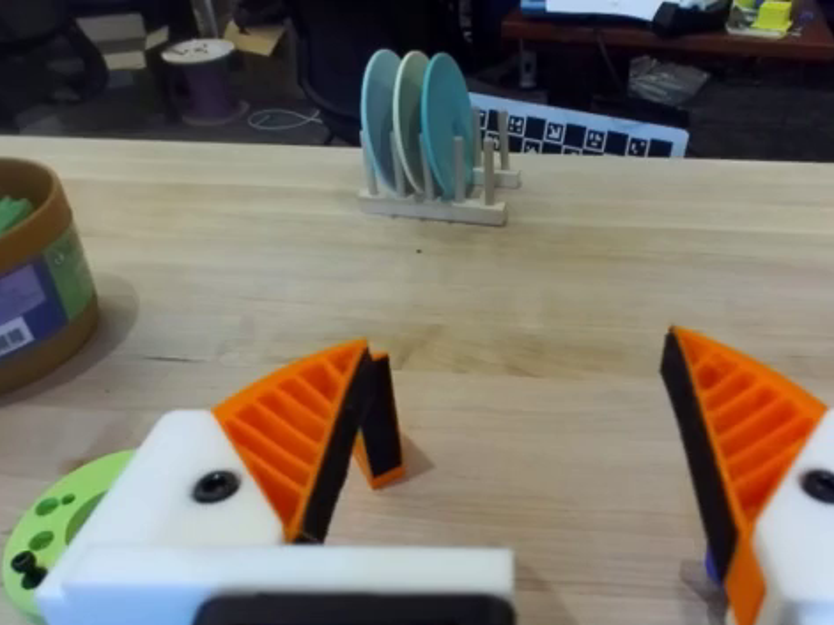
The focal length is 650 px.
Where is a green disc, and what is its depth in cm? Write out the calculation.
Location: (61, 521)
Edge pixels: (14, 604), (87, 462)
Apparent span = √((87 − 14)² + (604 − 462)²) = 160 px
Physical span ≈ 7.0 cm
Depth = focal length × physical span ÷ apparent span = 650 × 7.0 ÷ 160 = 28.4 cm
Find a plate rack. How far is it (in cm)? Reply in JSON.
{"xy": [438, 208], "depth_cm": 53.9}
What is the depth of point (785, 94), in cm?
312.5
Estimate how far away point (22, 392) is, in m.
0.390
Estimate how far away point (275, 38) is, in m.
2.971
